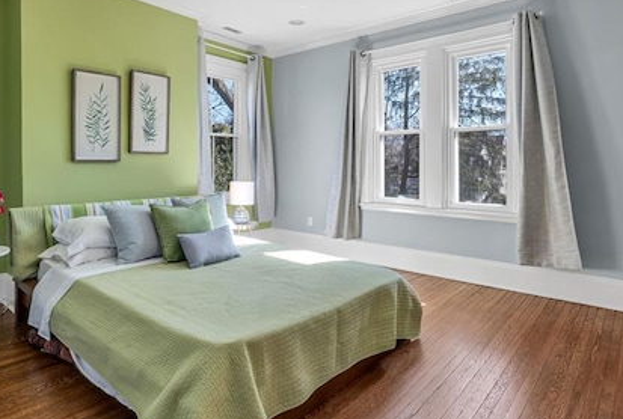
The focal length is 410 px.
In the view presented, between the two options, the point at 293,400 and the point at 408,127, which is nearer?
the point at 293,400

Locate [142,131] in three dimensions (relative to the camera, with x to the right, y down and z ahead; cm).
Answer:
(-160, -74, 367)

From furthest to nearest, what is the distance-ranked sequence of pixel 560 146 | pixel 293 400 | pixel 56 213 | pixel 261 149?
pixel 261 149 → pixel 560 146 → pixel 56 213 → pixel 293 400

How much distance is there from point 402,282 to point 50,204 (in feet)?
9.13

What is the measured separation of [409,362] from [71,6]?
3686 mm

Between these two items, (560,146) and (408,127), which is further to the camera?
(408,127)

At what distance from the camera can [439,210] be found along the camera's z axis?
14.5ft

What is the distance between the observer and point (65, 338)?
223 centimetres

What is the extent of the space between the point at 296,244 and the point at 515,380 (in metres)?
3.43

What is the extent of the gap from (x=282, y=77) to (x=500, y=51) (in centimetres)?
268

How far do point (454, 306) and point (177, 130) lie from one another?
10.1ft

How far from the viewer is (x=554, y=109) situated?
3.60 meters

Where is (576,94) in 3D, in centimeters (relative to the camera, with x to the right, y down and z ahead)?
(223, -99, 363)

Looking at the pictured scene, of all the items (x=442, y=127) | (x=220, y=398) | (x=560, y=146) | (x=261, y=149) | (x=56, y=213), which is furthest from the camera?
(x=261, y=149)

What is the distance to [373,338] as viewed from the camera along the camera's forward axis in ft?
8.16

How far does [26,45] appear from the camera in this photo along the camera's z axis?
2888 millimetres

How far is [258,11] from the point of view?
4.06 meters

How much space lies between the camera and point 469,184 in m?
4.31

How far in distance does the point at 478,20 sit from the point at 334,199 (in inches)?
95.0

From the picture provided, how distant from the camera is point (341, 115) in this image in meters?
5.03

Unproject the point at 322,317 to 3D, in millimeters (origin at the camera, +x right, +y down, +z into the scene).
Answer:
(42, 532, 2089)

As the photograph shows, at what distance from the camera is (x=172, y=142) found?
13.1ft

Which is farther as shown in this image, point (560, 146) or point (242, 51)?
point (242, 51)
